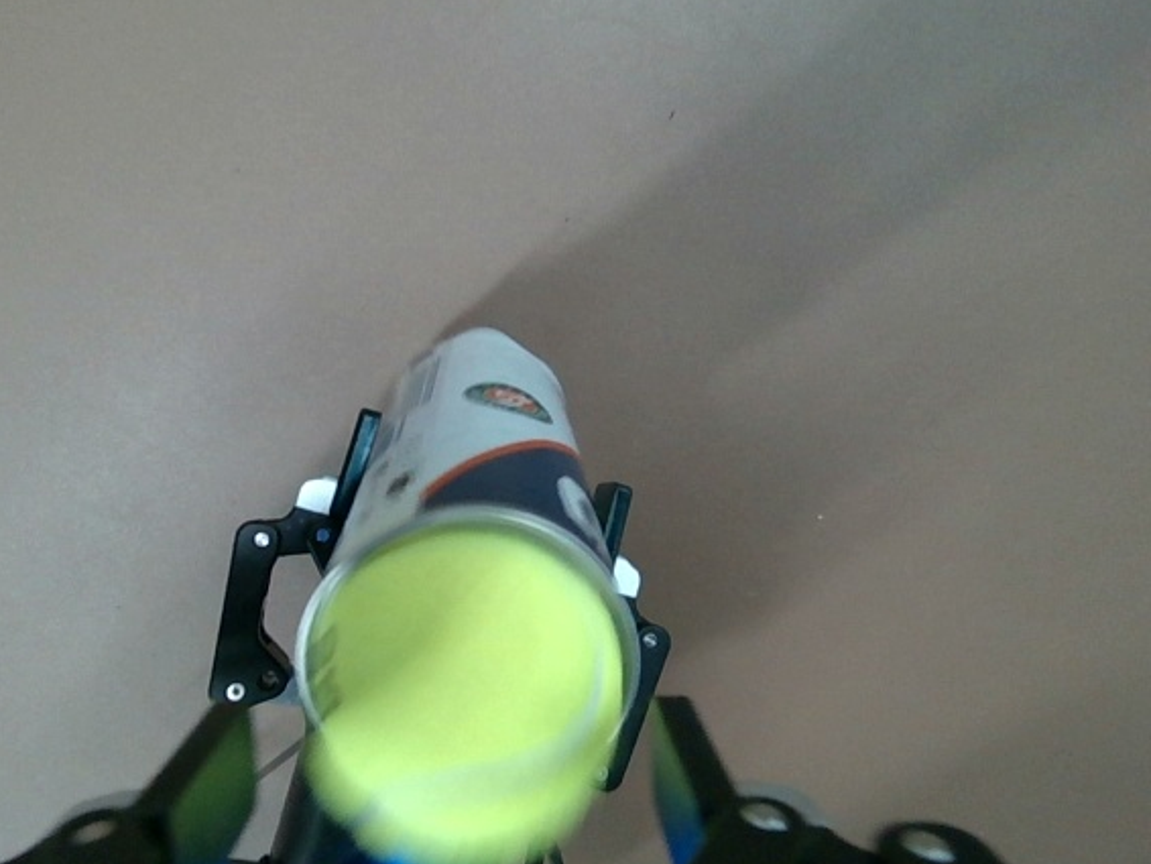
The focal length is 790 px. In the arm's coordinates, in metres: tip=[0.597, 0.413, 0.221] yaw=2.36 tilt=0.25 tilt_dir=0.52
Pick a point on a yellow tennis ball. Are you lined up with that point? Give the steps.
Yellow tennis ball: at (462, 653)
Where the gripper would land: (453, 720)
Error right in the picture: about 0.004 m
Error up in the picture: about 0.025 m
Picture right, in the arm's axes = (cos(yaw), sin(yaw)) = (cos(2.36), sin(2.36)) = (-0.710, 0.704)
Picture up, in the arm's axes = (-sin(yaw), cos(yaw)) = (-0.704, -0.710)
Move = error right * picture right + error up * picture up = 0.004 * (-0.710, 0.704) + 0.025 * (-0.704, -0.710) = (-0.020, -0.015) m
Goal = tip + move = (0.597, 0.413) + (-0.020, -0.015) = (0.577, 0.398) m
Distance to move = sqrt((-0.020)^2 + (-0.015)^2) = 0.025 m
Lined up (within 0.02 m)? 0.025 >= 0.02, so no
